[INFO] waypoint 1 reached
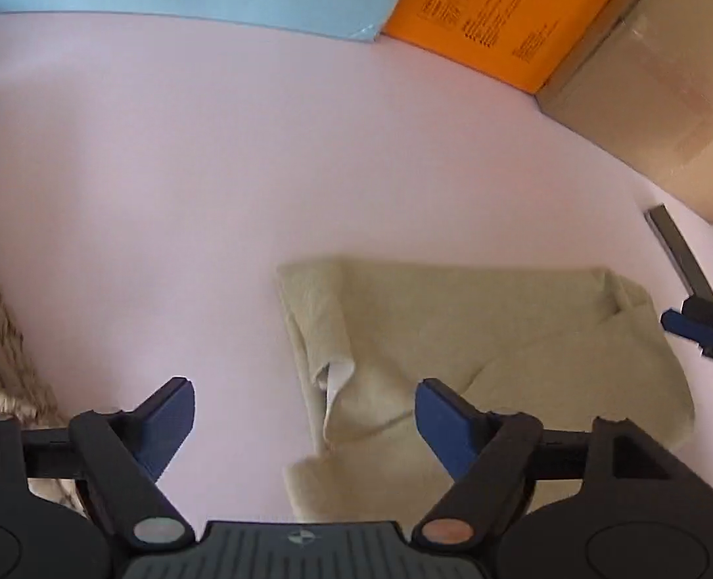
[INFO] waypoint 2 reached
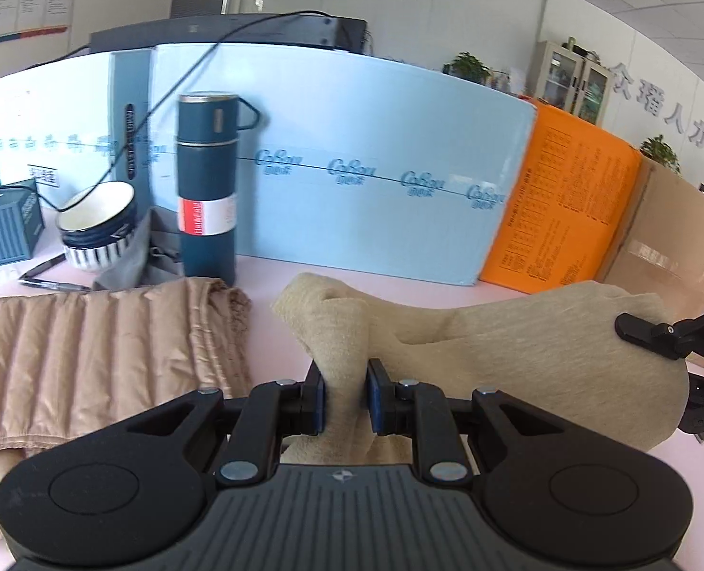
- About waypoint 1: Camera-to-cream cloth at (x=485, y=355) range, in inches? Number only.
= 10.8
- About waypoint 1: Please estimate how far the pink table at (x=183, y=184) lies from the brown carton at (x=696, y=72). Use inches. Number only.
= 20.5
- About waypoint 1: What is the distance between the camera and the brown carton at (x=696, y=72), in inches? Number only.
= 15.8
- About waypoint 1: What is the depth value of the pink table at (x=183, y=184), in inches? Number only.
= 9.6
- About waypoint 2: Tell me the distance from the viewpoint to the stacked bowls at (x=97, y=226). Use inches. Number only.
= 13.3
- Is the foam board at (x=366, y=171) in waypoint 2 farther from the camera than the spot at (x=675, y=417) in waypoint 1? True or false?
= true
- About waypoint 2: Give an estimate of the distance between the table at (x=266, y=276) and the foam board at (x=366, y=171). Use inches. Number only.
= 7.2
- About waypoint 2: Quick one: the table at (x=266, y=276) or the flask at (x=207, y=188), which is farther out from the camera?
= table
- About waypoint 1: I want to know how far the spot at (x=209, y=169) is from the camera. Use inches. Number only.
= 10.1
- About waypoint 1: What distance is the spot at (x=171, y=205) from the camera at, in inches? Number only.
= 9.2
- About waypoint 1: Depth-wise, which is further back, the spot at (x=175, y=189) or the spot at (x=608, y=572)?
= spot at (x=175, y=189)
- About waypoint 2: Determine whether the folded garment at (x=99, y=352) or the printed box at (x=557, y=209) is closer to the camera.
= folded garment
